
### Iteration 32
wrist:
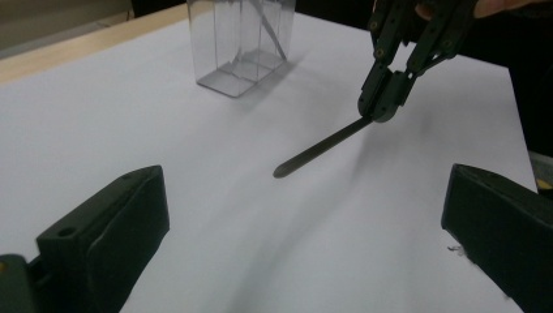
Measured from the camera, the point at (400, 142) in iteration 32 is 0.28 m away.

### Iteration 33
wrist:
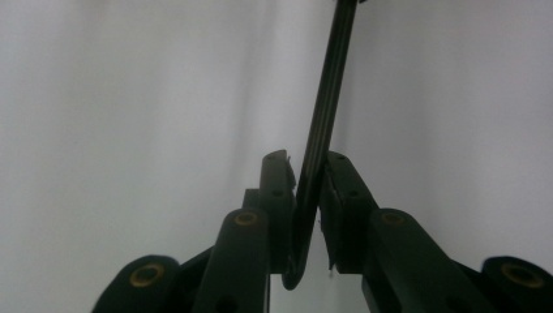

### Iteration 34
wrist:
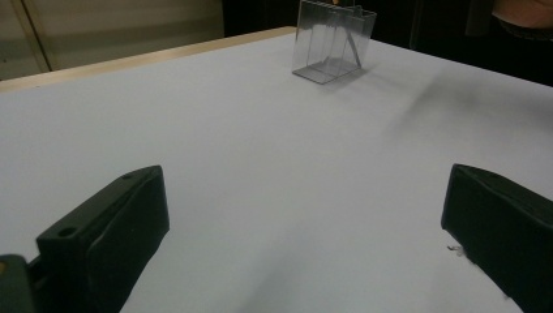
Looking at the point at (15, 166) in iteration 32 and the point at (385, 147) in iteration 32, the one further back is the point at (385, 147) in iteration 32.

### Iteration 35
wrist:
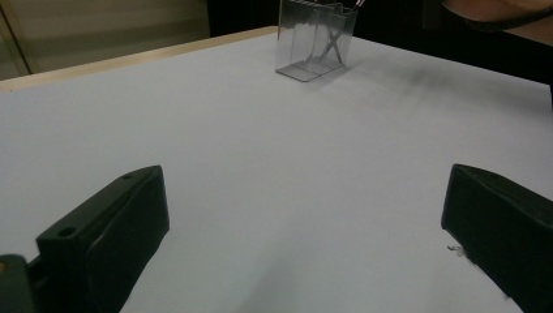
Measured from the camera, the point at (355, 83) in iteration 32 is 0.36 m away.
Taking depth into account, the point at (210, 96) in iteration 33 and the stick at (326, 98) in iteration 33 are 0.09 m apart.
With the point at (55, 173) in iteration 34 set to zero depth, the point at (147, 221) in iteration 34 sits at -0.14 m.
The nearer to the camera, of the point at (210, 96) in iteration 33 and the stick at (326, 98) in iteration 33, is the stick at (326, 98) in iteration 33.
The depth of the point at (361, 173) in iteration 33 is 0.15 m.
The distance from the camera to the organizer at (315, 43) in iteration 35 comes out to 0.38 m.
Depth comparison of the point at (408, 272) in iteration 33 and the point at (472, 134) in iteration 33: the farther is the point at (472, 134) in iteration 33.
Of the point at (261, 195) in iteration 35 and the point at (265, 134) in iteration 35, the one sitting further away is the point at (265, 134) in iteration 35.
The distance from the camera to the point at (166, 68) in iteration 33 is 0.16 m.
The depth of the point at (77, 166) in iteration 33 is 0.15 m.
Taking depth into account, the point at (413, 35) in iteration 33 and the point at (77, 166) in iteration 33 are 0.20 m apart.
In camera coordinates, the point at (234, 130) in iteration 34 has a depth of 0.29 m.
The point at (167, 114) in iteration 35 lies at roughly 0.30 m from the camera.
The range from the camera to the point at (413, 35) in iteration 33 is 0.17 m.
